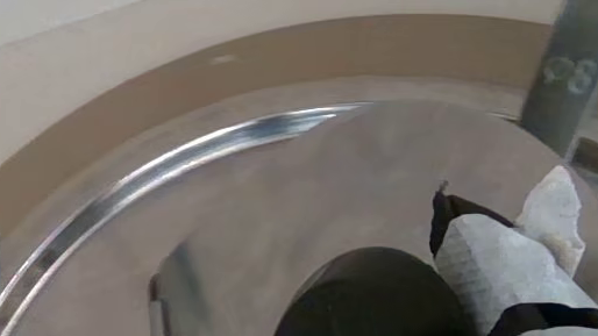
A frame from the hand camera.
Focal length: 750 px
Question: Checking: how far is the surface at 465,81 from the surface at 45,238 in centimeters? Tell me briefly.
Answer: Measured in 3D, the distance from the surface at 465,81 to the surface at 45,238 is 13.4 centimeters.

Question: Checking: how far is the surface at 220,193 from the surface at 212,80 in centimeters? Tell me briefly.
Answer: Measured in 3D, the distance from the surface at 220,193 to the surface at 212,80 is 4.5 centimeters.

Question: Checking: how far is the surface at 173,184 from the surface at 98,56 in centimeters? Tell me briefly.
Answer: Measured in 3D, the distance from the surface at 173,184 to the surface at 98,56 is 6.6 centimeters.

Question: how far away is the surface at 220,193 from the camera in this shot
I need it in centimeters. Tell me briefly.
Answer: The range from the camera to the surface at 220,193 is 22.3 centimeters.

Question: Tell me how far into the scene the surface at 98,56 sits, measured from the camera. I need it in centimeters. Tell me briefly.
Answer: Seen from the camera, the surface at 98,56 lies at a depth of 26.4 centimeters.

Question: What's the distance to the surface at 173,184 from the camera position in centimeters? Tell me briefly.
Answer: The surface at 173,184 lies at roughly 22.8 centimeters from the camera.

